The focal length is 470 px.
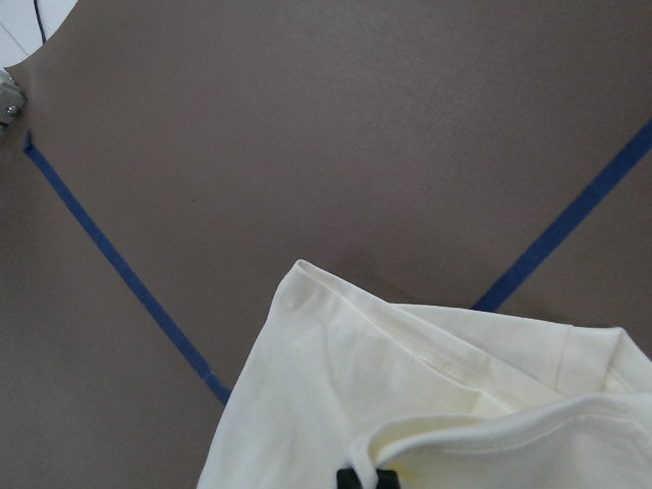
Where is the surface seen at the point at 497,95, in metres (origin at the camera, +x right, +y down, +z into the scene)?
(0.095, -0.082, 0.263)

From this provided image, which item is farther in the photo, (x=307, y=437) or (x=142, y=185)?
(x=142, y=185)

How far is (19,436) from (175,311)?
6.62 inches

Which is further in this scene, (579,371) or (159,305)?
(159,305)

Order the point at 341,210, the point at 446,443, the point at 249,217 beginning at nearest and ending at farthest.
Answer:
the point at 446,443 < the point at 341,210 < the point at 249,217

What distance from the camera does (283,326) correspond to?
0.287 m

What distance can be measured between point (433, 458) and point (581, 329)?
0.110 metres

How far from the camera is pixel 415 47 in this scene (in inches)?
11.18

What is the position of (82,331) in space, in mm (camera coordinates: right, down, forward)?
(-181, 65, 347)

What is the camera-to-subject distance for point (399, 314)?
0.853ft

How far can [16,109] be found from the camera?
1.282 feet

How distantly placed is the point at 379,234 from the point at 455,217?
1.75 inches

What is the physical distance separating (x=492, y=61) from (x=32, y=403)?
39.8cm

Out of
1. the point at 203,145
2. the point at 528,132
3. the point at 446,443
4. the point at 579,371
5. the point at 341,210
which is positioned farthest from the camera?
the point at 203,145

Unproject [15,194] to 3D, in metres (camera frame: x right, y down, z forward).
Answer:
(-0.258, -0.041, 0.390)

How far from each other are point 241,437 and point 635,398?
21.1 centimetres

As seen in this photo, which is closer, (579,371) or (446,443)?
(446,443)

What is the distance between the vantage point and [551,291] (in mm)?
241

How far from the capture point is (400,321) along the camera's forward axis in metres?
0.259

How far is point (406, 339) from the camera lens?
257mm

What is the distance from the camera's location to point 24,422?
0.355 meters

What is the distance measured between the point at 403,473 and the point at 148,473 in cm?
21.4

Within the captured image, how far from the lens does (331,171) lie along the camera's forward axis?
29.3cm
